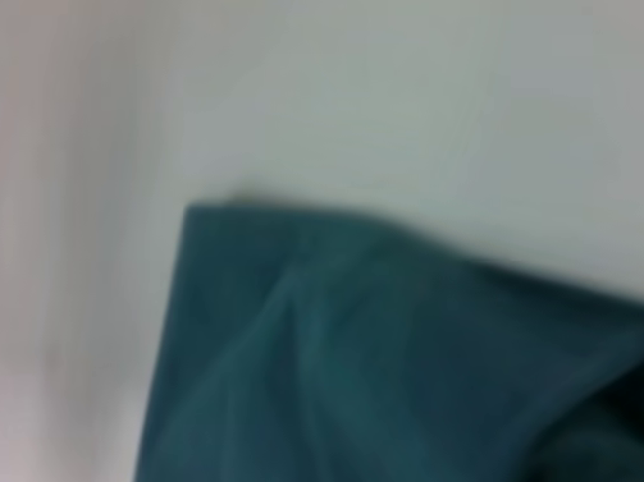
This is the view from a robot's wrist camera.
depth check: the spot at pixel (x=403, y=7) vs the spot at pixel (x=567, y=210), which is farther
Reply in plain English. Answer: That's the spot at pixel (x=403, y=7).
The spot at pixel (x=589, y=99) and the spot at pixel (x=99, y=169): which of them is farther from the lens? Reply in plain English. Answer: The spot at pixel (x=99, y=169), it's more distant.
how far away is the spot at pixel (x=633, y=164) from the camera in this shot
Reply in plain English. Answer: Looks like 0.258 meters.
